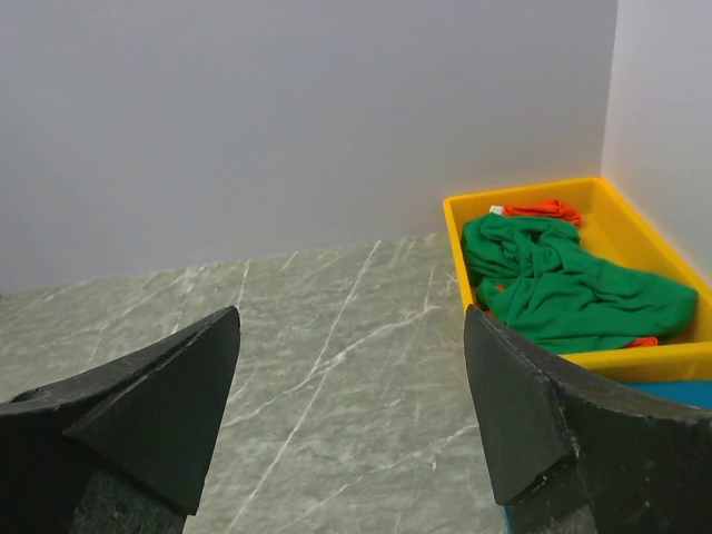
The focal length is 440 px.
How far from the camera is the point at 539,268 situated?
0.52 m

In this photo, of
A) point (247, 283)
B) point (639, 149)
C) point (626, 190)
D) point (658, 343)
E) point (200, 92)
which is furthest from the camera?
point (247, 283)

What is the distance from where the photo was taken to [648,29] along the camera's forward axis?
505 millimetres

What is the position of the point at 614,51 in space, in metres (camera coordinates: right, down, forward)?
(0.338, -0.289, 0.586)

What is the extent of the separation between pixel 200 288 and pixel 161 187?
18.4cm

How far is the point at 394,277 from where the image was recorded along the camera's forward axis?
0.67 meters

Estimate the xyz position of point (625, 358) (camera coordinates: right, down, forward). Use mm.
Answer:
(239, 86, 398)

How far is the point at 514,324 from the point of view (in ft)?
1.56

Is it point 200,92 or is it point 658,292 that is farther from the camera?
point 200,92

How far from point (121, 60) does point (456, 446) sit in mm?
683

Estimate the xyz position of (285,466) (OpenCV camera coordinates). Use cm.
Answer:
(-8.1, 20.4, 44.2)

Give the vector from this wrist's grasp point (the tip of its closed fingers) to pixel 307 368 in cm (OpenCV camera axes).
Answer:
(-6.6, 11.1, 40.0)

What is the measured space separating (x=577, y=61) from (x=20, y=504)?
70.8cm

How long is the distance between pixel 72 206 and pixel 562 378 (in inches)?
35.33

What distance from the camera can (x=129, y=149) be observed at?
70.8cm

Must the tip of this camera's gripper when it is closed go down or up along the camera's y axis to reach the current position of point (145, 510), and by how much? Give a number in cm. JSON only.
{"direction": "down", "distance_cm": 3.1}

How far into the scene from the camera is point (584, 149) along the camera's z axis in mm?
663

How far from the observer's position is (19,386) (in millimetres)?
630

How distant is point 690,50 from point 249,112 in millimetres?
552

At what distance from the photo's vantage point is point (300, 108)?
2.146 feet

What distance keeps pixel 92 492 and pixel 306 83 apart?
640mm

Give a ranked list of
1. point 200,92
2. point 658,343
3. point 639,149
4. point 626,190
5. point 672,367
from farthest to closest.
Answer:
1. point 200,92
2. point 626,190
3. point 639,149
4. point 658,343
5. point 672,367

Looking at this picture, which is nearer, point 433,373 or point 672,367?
point 672,367

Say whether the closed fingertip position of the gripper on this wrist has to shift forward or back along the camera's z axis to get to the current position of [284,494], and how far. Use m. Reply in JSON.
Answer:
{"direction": "forward", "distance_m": 0.269}

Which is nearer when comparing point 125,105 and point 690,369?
point 690,369

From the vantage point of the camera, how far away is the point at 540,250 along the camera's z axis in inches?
21.33

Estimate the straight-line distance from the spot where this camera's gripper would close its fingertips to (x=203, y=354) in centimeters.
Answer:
5.0
